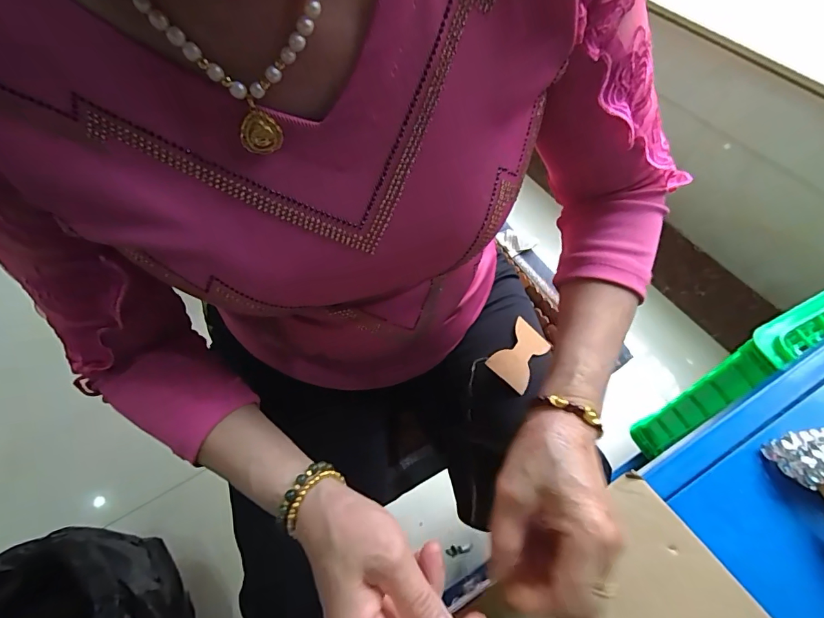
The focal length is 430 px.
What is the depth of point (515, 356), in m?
0.449
